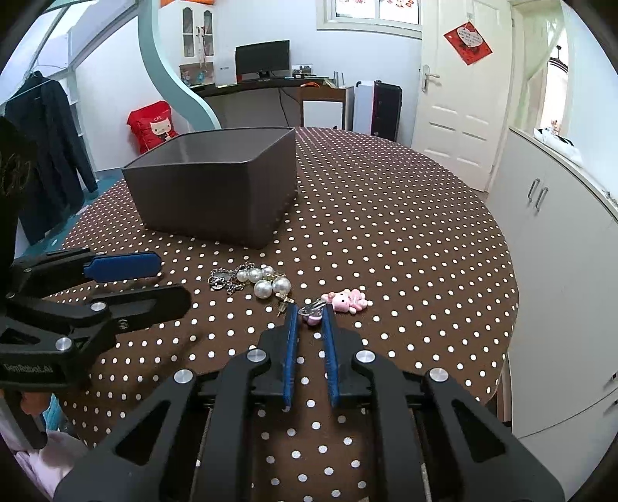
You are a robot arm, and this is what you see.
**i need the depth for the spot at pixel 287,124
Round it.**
207 cm

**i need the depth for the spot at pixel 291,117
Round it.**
201 cm

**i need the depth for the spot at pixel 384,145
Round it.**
37 cm

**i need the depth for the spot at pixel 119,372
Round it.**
10 cm

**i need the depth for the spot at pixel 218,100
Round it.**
201 cm

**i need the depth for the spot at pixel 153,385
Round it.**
10 cm

